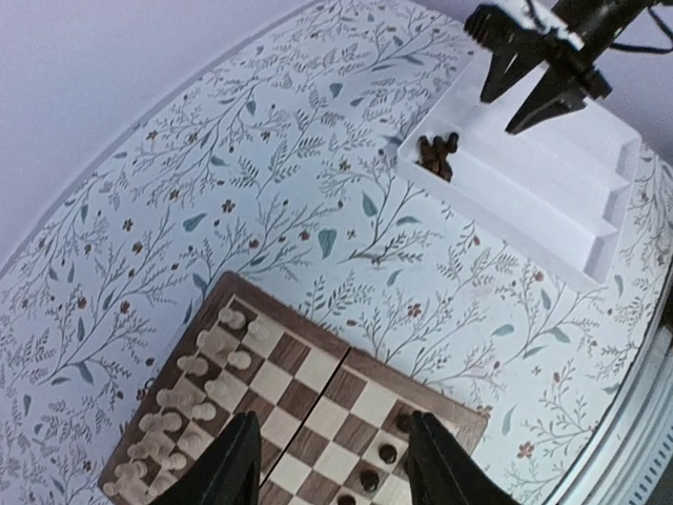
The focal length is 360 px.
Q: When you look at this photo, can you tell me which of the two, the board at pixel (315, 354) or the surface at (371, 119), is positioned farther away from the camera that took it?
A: the surface at (371, 119)
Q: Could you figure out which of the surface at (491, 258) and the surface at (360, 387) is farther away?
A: the surface at (491, 258)
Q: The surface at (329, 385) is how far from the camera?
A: around 29.6 cm
